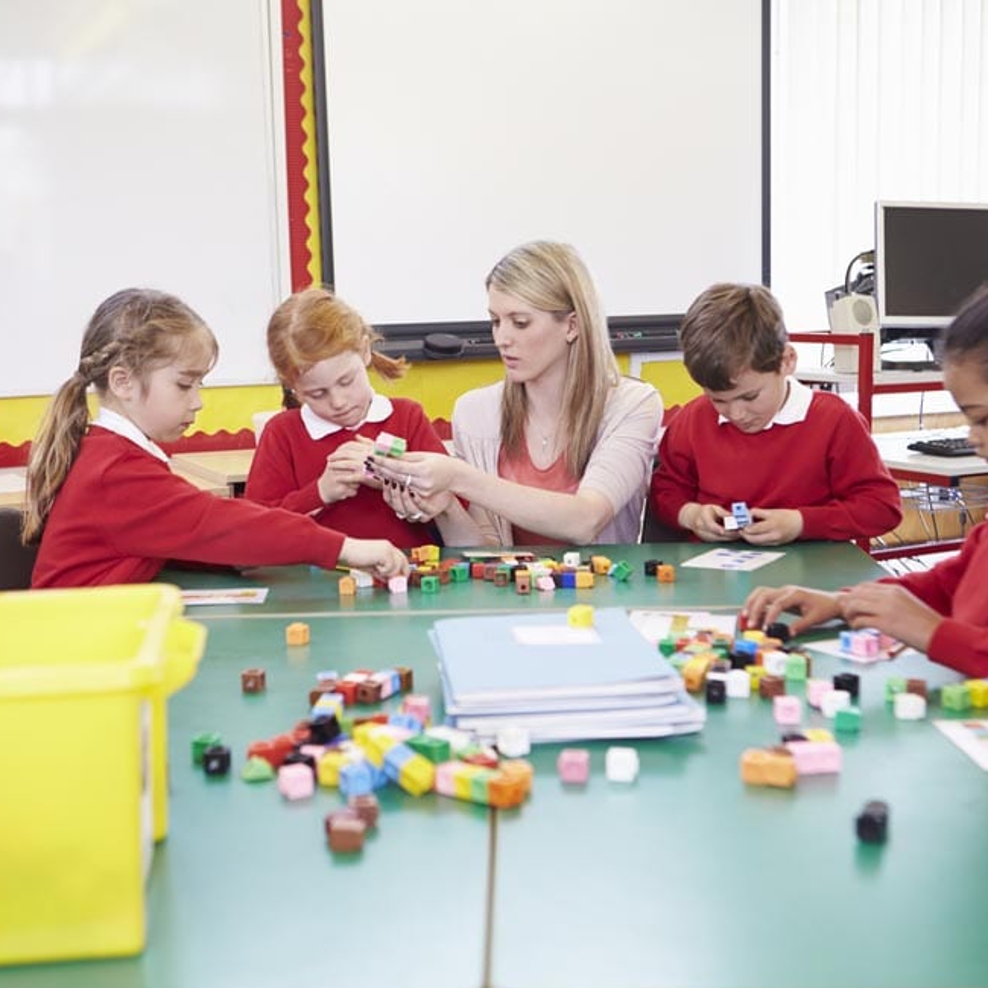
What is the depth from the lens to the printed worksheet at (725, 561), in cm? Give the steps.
Edge pixels: (680, 567), (784, 554)
Actual size parallel to the image plane ≈ 18.7 cm
Size in the image = √((784 - 680)² + (567 - 554)²) = 105 px
Focal length ≈ 1260 px
Depth = focal length × actual size / size in the image = 1260 × 18.7 / 105 = 224.4 cm
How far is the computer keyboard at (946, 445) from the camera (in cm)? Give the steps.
Edge pixels: (908, 449), (974, 446)
Actual size parallel to the image plane ≈ 21.3 cm
Size in the image = √((974 - 908)² + (449 - 446)²) = 66 px
Depth = focal length × actual size / size in the image = 1260 × 21.3 / 66 = 406.6 cm
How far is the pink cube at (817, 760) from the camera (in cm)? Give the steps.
Edge pixels: (786, 749), (840, 747)
Actual size parallel to the image plane ≈ 5.0 cm
Size in the image = √((840 - 786)² + (749 - 747)²) = 54 px
Depth = focal length × actual size / size in the image = 1260 × 5.0 / 54 = 116.7 cm
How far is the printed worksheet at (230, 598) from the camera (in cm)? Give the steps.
Edge pixels: (182, 598), (267, 595)
Actual size parallel to the image plane ≈ 13.8 cm
Size in the image = √((267 - 182)² + (598 - 595)²) = 85 px
Depth = focal length × actual size / size in the image = 1260 × 13.8 / 85 = 204.6 cm
